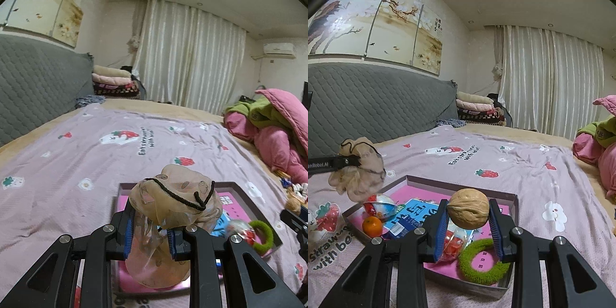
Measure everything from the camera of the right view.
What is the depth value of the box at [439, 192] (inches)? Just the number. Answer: 13.9
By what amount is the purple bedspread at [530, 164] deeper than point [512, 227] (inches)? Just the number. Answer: 18.7
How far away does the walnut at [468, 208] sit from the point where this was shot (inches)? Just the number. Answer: 3.8
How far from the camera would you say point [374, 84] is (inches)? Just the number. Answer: 30.4
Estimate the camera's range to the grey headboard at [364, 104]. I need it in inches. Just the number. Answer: 28.4
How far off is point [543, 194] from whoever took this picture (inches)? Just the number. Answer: 13.4
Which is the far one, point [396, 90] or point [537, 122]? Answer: point [537, 122]
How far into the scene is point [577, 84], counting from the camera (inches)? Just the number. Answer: 71.9
